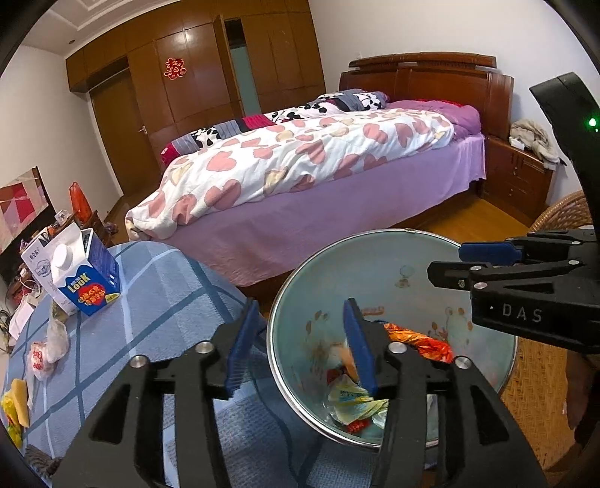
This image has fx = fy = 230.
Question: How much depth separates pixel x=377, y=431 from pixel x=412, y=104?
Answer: 1.11m.

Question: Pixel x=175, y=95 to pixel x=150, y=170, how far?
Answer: 1.33m.

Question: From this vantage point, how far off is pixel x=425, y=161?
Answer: 0.90m.

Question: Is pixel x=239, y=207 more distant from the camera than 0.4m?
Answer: Yes.

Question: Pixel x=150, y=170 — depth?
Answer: 2.98m.

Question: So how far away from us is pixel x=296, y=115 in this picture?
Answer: 1.44m.

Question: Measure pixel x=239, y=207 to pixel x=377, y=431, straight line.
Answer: 0.65m.

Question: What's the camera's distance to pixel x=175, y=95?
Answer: 2.21m.

